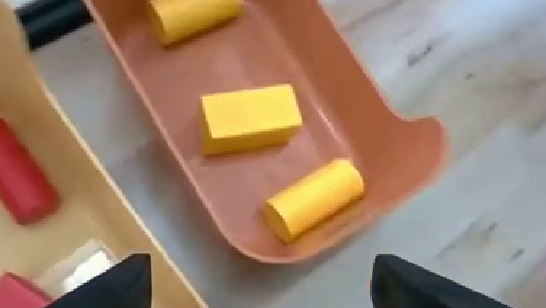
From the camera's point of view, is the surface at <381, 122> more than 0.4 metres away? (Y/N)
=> N
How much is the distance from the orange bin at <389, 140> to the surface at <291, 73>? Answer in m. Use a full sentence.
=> The orange bin at <389, 140> and the surface at <291, 73> are 0.087 metres apart.
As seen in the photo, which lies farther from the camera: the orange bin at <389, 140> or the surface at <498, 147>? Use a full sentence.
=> For the orange bin at <389, 140> versus the surface at <498, 147>, the deeper object is the surface at <498, 147>.
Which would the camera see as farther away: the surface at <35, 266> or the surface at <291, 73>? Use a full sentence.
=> Depth comparison of the surface at <35, 266> and the surface at <291, 73>: the farther is the surface at <291, 73>.
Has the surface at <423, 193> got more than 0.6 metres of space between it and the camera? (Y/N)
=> N
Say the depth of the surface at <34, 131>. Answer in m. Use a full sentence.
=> In this image, the depth of the surface at <34, 131> is roughly 0.276 metres.
